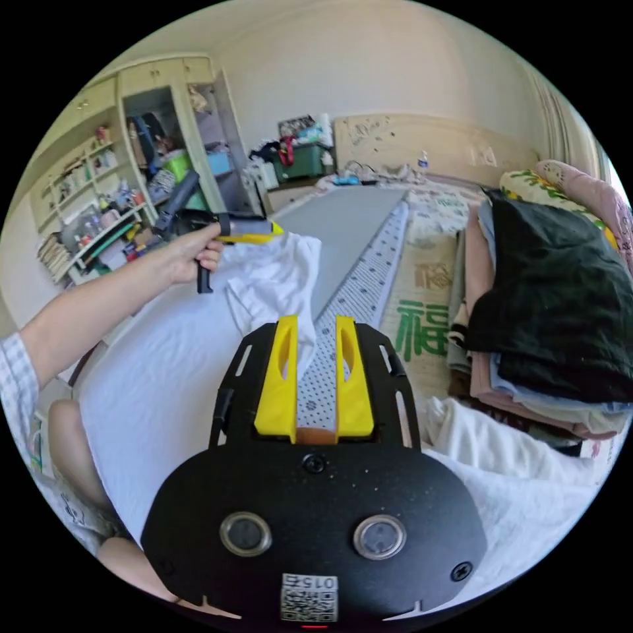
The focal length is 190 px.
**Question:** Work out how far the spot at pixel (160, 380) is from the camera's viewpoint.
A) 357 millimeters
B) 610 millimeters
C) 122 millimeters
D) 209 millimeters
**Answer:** A) 357 millimeters

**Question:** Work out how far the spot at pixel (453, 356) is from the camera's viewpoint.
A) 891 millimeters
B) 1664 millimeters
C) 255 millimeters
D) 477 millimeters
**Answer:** C) 255 millimeters

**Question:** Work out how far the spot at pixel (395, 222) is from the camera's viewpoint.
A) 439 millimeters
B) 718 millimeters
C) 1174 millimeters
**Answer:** B) 718 millimeters

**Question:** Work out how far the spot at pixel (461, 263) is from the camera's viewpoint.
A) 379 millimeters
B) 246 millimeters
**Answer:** A) 379 millimeters

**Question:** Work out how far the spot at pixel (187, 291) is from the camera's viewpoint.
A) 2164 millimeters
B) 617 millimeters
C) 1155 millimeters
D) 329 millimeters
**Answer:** B) 617 millimeters

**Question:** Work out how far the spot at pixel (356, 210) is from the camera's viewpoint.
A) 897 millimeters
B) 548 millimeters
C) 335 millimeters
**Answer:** A) 897 millimeters

